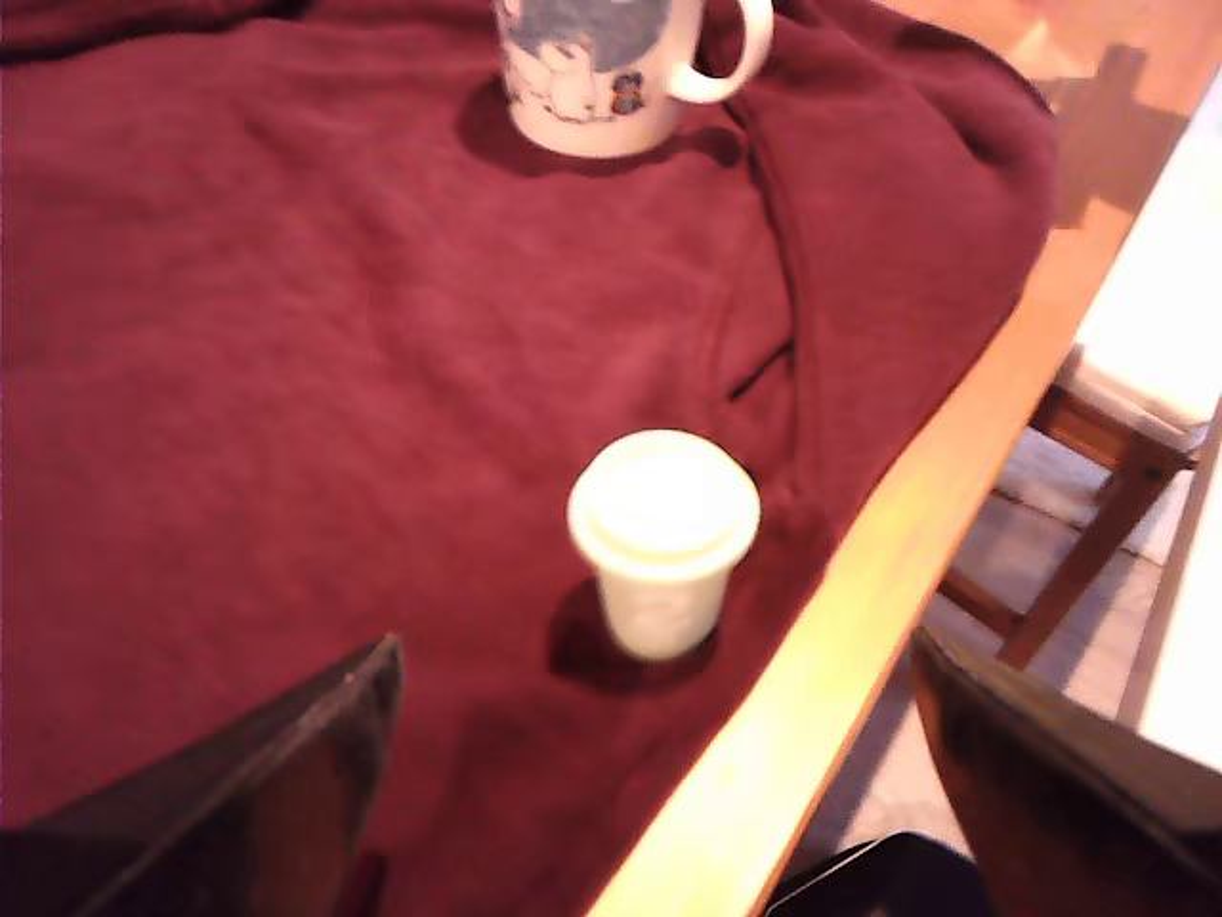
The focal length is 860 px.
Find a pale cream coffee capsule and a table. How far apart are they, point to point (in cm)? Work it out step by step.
Pale cream coffee capsule: at (663, 541), depth ≈ 15.9 cm
Table: at (287, 363), depth ≈ 24.8 cm
Difference in the image plane ≈ 11.2 cm
Depth difference = 24.8 − 15.9 = 8.9 cm
Straight-line distance = √(difference in the image plane² + depth difference²) = √(11.2² + 8.9²) = 14.3 cm
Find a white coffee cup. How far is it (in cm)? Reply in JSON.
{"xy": [608, 73], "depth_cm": 30.7}
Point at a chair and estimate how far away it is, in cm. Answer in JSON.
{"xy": [1117, 440], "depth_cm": 68.9}
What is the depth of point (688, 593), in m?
0.164
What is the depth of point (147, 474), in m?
0.220
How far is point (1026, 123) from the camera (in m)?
0.326
